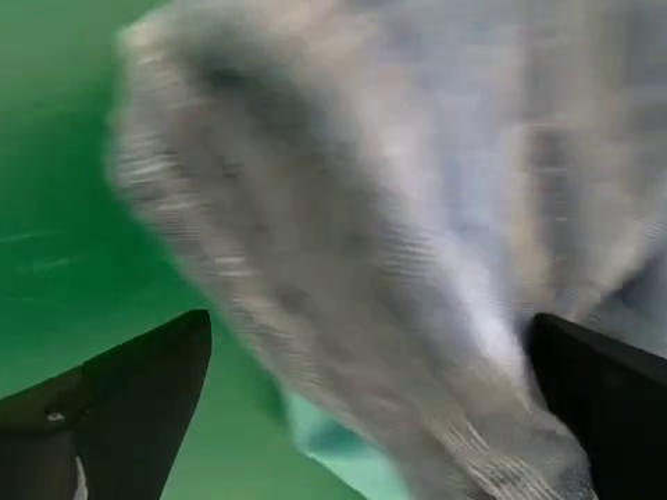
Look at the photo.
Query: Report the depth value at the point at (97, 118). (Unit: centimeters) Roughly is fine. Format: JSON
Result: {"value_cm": 12}
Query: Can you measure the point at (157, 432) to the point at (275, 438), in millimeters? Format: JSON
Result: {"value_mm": 106}
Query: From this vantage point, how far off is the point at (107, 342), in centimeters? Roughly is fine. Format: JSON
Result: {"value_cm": 13}
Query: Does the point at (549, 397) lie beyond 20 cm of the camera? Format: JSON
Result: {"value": false}
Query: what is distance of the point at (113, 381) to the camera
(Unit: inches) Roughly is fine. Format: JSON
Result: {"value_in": 3}
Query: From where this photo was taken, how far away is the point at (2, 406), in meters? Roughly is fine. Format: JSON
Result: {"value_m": 0.06}
